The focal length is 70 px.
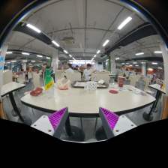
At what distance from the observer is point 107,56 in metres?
7.190

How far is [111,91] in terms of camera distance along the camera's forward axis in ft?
1.813

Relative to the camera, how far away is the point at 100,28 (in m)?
2.780

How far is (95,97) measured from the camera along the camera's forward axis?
0.448 m

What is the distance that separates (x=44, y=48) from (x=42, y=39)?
9.750ft

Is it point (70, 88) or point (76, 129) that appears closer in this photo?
point (70, 88)

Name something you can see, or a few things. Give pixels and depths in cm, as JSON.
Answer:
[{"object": "red packet", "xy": [36, 91], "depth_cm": 39.1}, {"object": "red cup", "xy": [121, 82], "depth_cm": 69.8}, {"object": "long white table", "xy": [79, 103], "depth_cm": 36.1}, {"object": "green bottle", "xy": [49, 79], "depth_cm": 36.8}, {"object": "small white cup", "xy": [91, 86], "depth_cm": 51.7}]

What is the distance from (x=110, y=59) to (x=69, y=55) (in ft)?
16.430

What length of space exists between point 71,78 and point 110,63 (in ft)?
22.732

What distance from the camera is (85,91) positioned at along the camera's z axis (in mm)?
550

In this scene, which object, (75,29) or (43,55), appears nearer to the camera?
(75,29)

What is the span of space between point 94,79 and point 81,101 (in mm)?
744

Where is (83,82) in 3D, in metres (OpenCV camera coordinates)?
(-0.011, -0.021, 0.913)

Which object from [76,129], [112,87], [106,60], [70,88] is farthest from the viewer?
[106,60]

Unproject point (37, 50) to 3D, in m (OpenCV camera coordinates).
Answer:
(-5.218, -3.701, 5.174)

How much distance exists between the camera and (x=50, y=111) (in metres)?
0.274

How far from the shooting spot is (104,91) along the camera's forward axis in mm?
577

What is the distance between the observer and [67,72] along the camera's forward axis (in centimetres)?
277.0
